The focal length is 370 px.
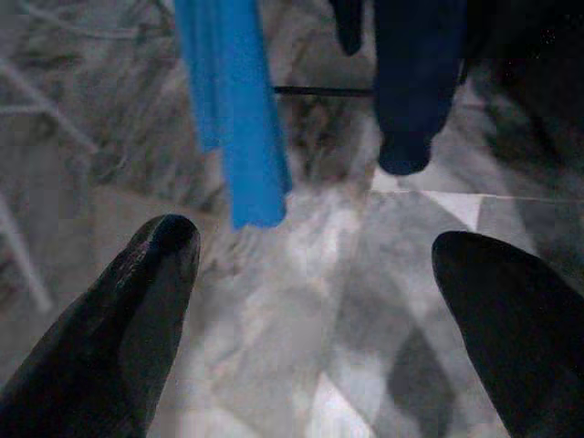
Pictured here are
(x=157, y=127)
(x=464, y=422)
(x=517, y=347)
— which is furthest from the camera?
(x=157, y=127)

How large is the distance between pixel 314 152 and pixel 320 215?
17.7cm

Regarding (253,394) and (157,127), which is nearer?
(253,394)

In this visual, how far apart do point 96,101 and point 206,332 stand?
0.71 metres

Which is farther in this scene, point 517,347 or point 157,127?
point 157,127

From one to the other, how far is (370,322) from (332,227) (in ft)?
0.70

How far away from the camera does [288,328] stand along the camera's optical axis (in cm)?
69.3

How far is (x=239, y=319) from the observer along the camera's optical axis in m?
0.70

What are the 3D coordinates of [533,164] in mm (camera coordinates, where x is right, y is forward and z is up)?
(573, 878, 131)

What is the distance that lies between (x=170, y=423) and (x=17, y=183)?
658 mm

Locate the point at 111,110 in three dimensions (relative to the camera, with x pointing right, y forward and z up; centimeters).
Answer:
(-48.5, 96.9, 28.7)

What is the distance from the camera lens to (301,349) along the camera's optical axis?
67.4 centimetres

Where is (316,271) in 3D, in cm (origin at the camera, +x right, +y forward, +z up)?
(4.3, 74.8, -10.6)

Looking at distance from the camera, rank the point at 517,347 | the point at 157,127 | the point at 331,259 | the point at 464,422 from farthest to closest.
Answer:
the point at 157,127 → the point at 331,259 → the point at 464,422 → the point at 517,347

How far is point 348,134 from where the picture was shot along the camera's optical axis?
3.030ft

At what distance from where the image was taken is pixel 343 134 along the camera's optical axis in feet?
3.03

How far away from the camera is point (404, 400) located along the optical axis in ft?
2.08

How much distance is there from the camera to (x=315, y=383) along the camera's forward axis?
64.7cm

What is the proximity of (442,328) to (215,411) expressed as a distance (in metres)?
0.43

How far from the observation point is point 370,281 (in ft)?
2.42

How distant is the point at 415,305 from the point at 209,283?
40.8 centimetres

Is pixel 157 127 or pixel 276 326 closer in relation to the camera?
pixel 276 326

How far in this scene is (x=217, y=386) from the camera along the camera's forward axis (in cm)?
64.4
